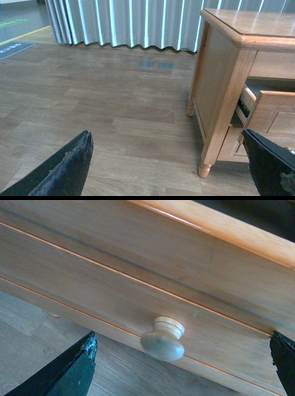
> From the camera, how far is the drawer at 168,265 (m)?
~0.075 m.
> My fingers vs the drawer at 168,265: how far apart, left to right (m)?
0.006 m left.
